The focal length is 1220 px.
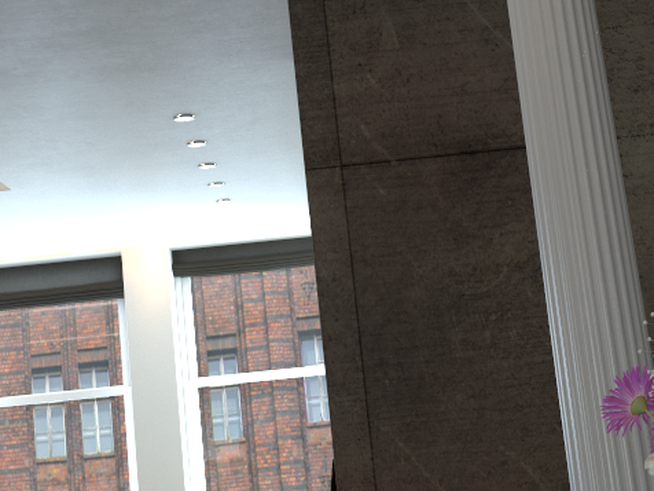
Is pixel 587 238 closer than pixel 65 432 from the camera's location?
Yes

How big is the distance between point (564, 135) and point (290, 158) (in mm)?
5538

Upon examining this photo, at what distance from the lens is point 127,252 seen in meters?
10.5

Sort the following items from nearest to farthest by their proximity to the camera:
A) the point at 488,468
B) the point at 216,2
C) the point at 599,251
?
the point at 599,251 → the point at 488,468 → the point at 216,2

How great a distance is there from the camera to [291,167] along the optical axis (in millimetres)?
7918

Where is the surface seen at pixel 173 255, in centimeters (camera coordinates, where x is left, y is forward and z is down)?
(136, 1084, 8)

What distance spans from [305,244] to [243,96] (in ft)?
15.6

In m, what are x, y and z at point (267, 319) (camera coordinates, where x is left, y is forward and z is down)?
(0.53, 10.83, 0.65)

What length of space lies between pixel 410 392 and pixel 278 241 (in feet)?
24.7

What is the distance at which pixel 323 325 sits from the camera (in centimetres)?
339

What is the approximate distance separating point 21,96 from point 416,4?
111 inches

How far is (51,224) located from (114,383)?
2.19 metres

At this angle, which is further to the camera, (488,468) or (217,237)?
(217,237)

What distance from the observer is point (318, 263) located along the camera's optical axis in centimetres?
341

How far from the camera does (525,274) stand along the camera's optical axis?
3404mm

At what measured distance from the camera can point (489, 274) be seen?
341 cm

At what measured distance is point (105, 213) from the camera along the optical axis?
8842 mm

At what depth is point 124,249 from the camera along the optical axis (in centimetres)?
1055

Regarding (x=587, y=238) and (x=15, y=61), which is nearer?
(x=587, y=238)

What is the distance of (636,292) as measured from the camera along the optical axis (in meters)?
2.17

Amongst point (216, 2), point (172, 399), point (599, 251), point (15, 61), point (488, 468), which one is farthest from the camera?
point (172, 399)

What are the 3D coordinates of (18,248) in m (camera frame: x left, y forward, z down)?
(2.52, 9.90, 0.02)

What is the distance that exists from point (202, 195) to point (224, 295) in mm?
2433
